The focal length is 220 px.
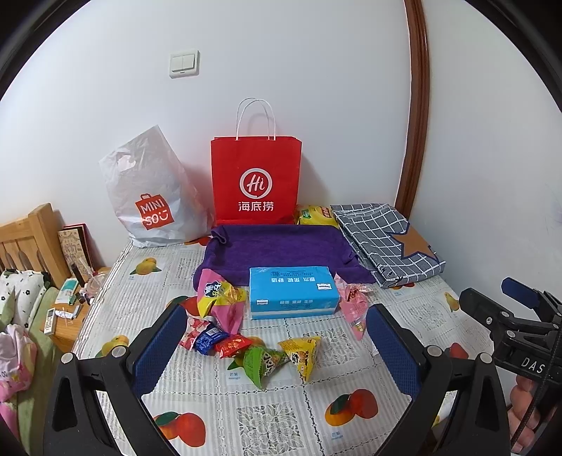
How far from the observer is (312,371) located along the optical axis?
0.928 ft

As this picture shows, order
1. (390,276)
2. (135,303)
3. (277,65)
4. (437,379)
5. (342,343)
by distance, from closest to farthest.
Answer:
1. (437,379)
2. (342,343)
3. (135,303)
4. (390,276)
5. (277,65)

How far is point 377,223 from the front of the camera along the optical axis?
0.65 m

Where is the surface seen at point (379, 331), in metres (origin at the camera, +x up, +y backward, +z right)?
(-0.042, -0.089, 0.049)

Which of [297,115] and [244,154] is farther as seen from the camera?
[297,115]

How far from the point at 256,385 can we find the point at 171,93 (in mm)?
728

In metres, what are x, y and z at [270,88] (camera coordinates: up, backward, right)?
(0.456, -0.515, -0.018)

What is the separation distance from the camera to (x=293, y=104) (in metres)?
0.55

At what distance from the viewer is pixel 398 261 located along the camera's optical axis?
1.655ft

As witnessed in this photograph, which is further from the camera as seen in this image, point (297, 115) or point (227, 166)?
point (297, 115)

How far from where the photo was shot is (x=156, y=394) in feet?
0.73

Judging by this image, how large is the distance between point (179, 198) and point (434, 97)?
90.8 cm

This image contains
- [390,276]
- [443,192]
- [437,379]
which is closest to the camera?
[437,379]

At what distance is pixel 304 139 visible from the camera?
0.61m

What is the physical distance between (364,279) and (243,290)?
272 mm

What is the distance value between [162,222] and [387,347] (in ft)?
1.83

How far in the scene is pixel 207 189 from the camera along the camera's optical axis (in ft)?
2.12

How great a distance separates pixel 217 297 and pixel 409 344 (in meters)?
0.31

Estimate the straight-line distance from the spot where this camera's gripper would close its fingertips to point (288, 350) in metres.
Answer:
0.21

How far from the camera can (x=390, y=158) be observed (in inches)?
26.99

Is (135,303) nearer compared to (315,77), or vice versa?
(135,303)

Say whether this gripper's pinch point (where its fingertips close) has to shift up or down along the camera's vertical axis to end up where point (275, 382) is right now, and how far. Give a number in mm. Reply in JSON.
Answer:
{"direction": "down", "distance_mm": 166}

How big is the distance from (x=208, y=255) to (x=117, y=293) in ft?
0.78

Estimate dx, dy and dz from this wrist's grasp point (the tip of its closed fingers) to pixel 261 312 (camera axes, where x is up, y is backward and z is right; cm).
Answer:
(-8.2, -22.8, -2.7)

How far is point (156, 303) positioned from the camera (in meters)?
0.38

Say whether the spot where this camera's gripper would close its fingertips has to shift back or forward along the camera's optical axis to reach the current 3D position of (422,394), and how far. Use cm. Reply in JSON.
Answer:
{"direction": "back", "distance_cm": 8.8}

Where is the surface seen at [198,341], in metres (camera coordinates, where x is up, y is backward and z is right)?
(-0.154, -0.302, -0.124)
